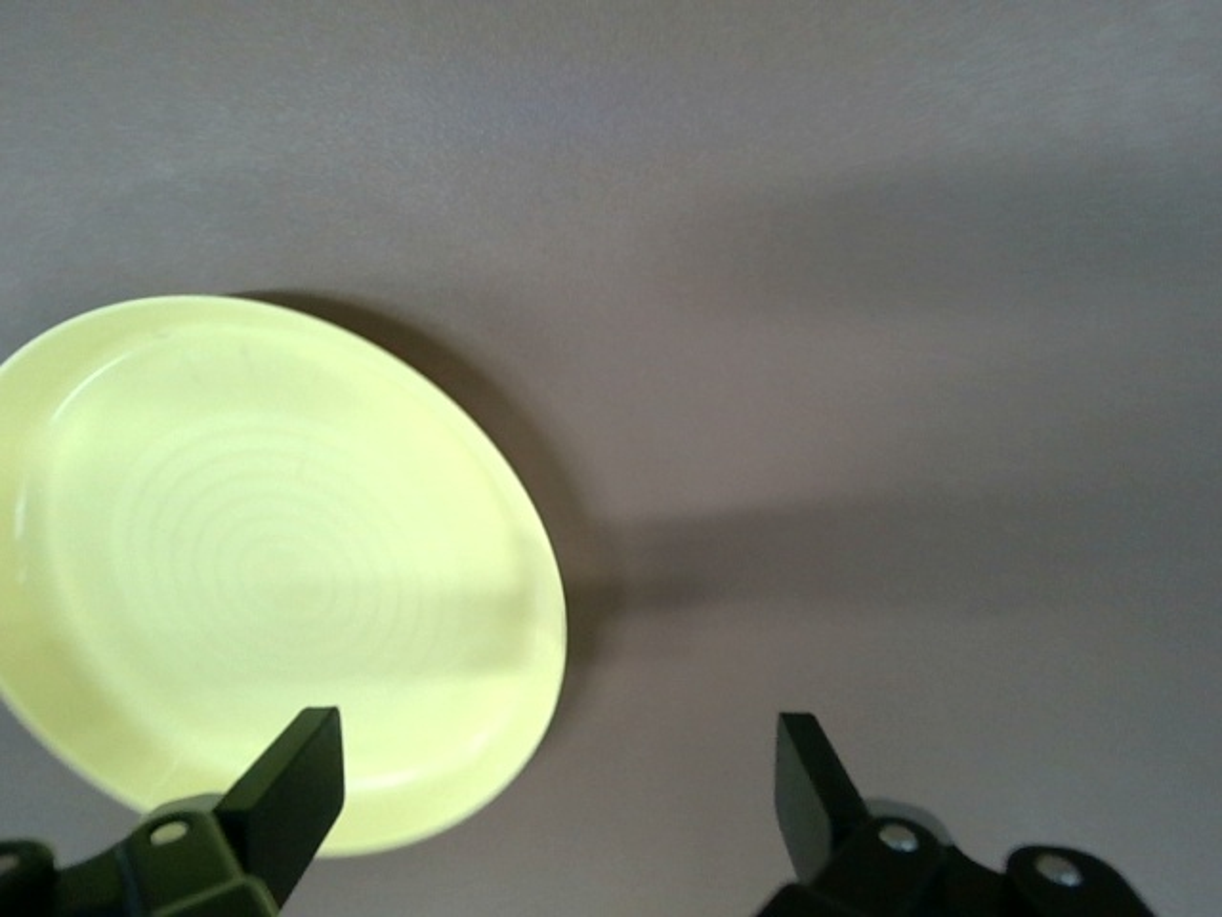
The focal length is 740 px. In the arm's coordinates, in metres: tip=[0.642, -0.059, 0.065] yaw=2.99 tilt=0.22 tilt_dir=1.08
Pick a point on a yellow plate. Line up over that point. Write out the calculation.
Yellow plate: at (260, 526)
Spot straight below the gripper: (593, 590)
Offset right in the picture ≈ -0.100 m
Offset up in the picture ≈ 0.021 m
Picture right, in the arm's axes = (cos(yaw), sin(yaw)) = (cos(2.99), sin(2.99)) = (-0.989, 0.151)
Picture up, in the arm's axes = (-sin(yaw), cos(yaw)) = (-0.151, -0.989)
Move = offset right × picture right + offset up × picture up = -0.100 × (-0.989, 0.151) + 0.021 × (-0.151, -0.989) = (0.096, -0.036) m
Goal = tip + move = (0.642, -0.059) + (0.096, -0.036) = (0.738, -0.095) m
Length of the move = √(0.096² + (-0.036)²) = 0.103 m
Lined up already (within 0.02 m)? 0.103 ≥ 0.02, so no
